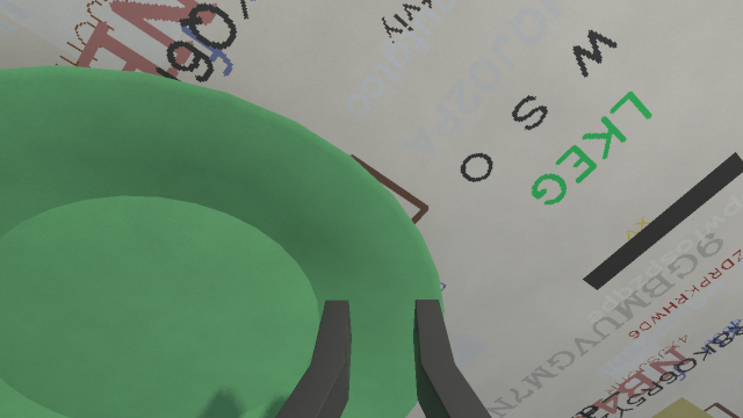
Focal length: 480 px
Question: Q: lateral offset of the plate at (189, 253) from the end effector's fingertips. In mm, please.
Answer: 66 mm to the left.

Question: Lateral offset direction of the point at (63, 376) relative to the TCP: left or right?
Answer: Left.

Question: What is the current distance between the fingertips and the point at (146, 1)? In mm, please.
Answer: Roughly 106 mm.

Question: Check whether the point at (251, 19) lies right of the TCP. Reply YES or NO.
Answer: NO.

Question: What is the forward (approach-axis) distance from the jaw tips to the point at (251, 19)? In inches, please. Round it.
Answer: Roughly 2 in.

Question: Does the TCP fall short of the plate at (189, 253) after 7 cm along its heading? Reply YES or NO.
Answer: NO.

